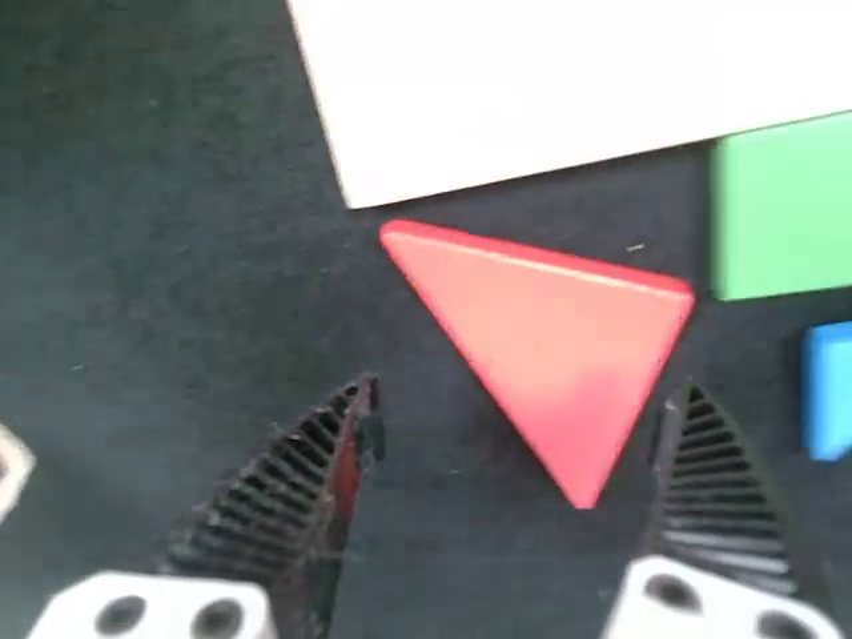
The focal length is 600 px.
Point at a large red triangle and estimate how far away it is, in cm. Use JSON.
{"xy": [559, 345], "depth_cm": 14.8}
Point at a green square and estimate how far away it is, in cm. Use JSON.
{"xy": [787, 201], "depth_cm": 12.4}
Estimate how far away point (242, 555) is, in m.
0.085
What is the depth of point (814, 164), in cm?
12.0
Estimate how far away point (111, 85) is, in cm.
13.5
